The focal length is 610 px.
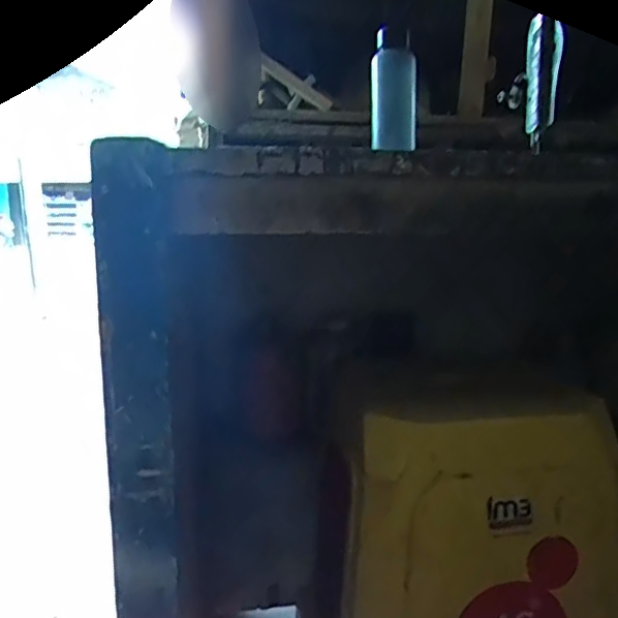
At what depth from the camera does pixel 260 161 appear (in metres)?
0.473

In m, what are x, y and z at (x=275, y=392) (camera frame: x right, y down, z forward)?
(-0.050, 0.124, 0.912)

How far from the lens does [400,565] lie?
0.583 metres

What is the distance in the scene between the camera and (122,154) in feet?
1.475

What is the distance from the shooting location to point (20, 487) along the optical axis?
105.2 centimetres

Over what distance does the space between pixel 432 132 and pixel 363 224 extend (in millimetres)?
672

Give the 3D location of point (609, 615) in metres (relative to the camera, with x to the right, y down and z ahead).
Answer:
(0.306, 0.313, 0.627)

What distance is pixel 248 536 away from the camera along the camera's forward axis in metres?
0.984

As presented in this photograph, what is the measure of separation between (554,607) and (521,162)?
0.431 meters

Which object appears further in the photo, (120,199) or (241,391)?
(241,391)

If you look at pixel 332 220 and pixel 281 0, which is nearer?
pixel 332 220

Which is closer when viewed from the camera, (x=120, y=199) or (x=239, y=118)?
(x=120, y=199)

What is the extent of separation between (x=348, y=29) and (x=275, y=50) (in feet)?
0.618

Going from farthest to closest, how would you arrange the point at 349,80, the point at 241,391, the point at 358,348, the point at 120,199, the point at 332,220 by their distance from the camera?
the point at 349,80
the point at 241,391
the point at 358,348
the point at 332,220
the point at 120,199

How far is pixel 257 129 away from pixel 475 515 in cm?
80.5

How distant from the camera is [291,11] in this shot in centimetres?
113.0

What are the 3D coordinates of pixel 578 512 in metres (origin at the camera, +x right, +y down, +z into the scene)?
(0.263, 0.198, 0.599)

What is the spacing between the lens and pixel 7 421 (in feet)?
3.457

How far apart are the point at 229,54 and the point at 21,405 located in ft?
2.391

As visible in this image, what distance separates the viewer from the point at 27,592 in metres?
1.014

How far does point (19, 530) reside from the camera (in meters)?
1.043

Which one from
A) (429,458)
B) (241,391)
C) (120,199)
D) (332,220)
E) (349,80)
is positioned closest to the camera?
(120,199)

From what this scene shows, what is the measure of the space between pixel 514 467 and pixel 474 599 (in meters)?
0.133
